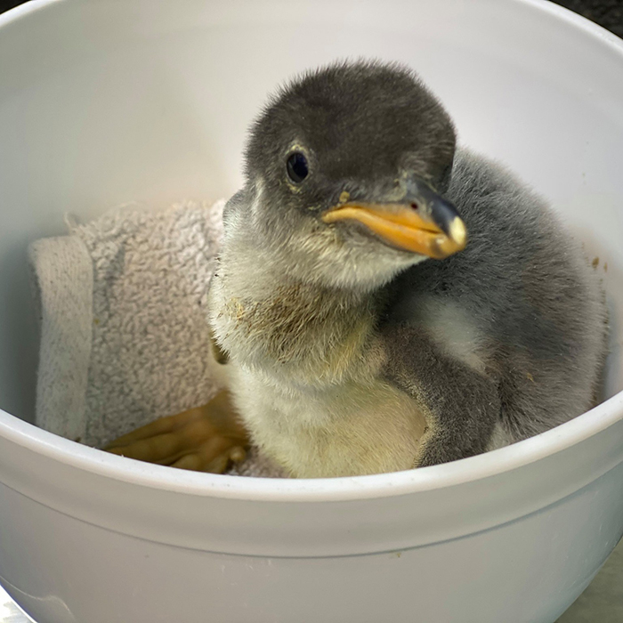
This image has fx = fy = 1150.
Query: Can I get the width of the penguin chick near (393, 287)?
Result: ~5.2 in
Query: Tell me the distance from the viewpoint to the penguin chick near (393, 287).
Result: ~14.5 in
